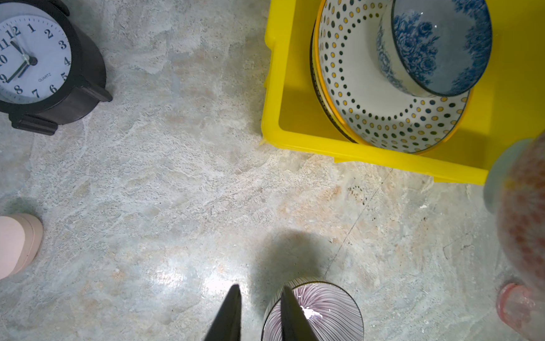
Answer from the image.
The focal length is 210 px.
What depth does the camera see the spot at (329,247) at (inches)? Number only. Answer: 11.3
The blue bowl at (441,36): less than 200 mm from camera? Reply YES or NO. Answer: NO
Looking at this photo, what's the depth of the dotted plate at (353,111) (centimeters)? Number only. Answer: 25.0
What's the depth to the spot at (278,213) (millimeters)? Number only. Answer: 271
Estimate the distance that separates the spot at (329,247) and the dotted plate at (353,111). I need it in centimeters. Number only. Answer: 16.5
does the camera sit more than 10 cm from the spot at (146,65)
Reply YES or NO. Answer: YES
